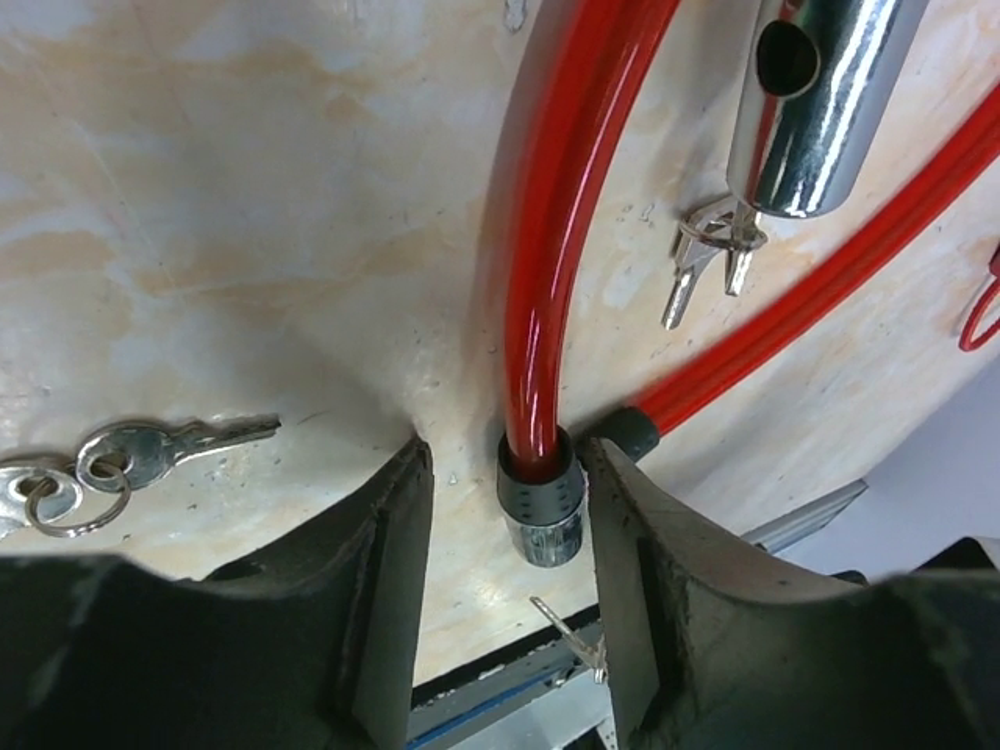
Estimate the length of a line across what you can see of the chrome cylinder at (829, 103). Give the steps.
Physical size ≈ 2.1 cm
Edges: (744, 86), (882, 114)
Size in the image = √((882 - 744)² + (114 - 86)²) = 141 px
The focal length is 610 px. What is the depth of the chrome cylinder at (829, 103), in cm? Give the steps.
Depth = focal length × physical size / size in the image = 610 × 2.1 / 141 = 9.1 cm
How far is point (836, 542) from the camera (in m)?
0.723
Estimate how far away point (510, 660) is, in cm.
36.8
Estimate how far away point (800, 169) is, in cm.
9.9
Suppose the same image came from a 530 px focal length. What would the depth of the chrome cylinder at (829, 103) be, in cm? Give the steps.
Depth = focal length × physical size / size in the image = 530 × 2.1 / 141 = 7.9 cm
